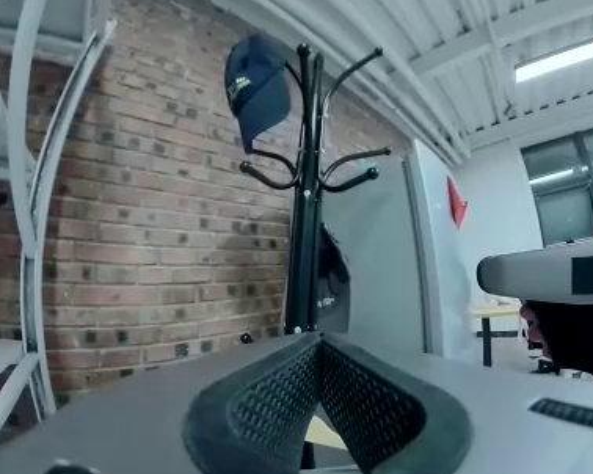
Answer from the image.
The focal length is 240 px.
**If I'm looking through this camera, how far away is the spot at pixel (225, 112)?**
around 34.2 inches

**Let me know the depth of the spot at pixel (334, 294).**
around 19.9 inches

**Tell me the distance from the viewpoint to the spot at pixel (118, 350).**
around 22.0 inches

**How far from the camera would you say the spot at pixel (113, 173) is?**
around 23.6 inches

**Find the distance between the spot at pixel (124, 361) and the camera.**
around 22.2 inches

**Which of these is closer to the viewer: the spot at pixel (360, 303) or the spot at pixel (269, 8)?**
the spot at pixel (360, 303)

**How far is the spot at pixel (124, 361) from the spot at pixel (225, 112)?**
around 36.7 inches

